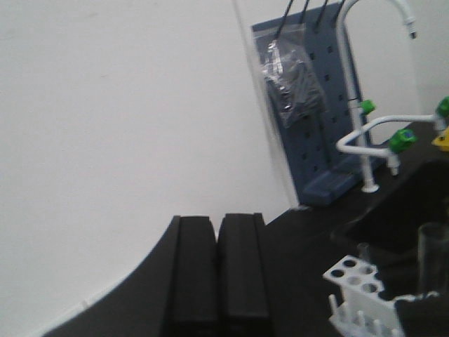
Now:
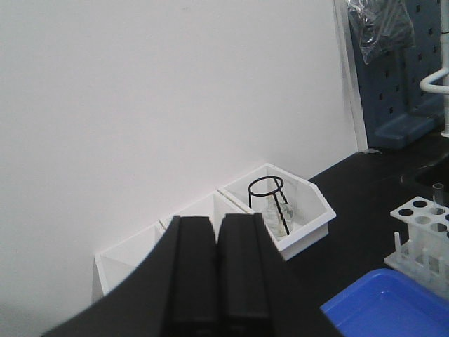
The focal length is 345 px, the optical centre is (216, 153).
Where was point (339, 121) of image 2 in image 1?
[269, 182]
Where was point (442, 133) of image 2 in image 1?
[363, 189]
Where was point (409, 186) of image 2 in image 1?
[340, 241]
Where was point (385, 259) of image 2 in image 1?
hidden
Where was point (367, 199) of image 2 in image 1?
[303, 259]
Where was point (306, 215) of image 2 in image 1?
hidden
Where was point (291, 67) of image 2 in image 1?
[218, 132]
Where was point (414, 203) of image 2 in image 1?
[344, 263]
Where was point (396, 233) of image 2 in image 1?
[332, 296]
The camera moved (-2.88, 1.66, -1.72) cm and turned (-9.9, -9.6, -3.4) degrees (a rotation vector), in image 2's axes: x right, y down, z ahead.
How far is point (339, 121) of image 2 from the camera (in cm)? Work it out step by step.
Same point in image 1: (269, 182)
Lens distortion: small
Corrected for the turn = (269, 182) rotated by (9.9, 9.6, 3.4) degrees = (330, 127)
Parallax in x = 330 − 339 = -9 px, too small to triangulate
Estimated depth ≈ 99.3 cm
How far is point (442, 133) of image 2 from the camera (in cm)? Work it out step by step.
Same point in image 1: (363, 189)
Lens distortion: small
Corrected for the turn = (363, 189) rotated by (9.9, 9.6, 3.4) degrees = (435, 141)
Parallax in y = 141 − 133 = 8 px, too small to triangulate
Estimated depth ≈ 98.5 cm
